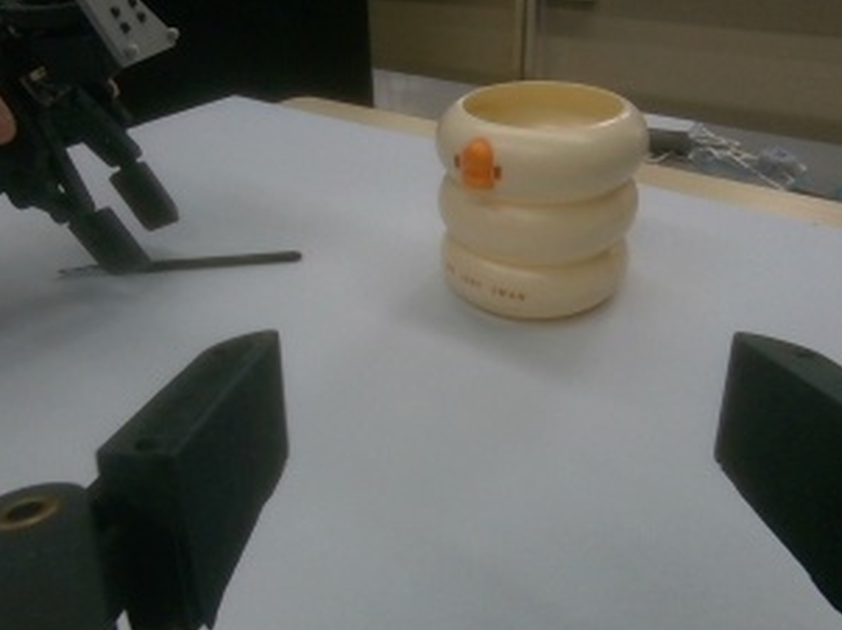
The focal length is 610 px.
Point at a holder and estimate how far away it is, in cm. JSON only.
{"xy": [539, 199], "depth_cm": 27.0}
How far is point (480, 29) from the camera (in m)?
1.544
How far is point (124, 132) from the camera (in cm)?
34.1
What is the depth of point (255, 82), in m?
1.127
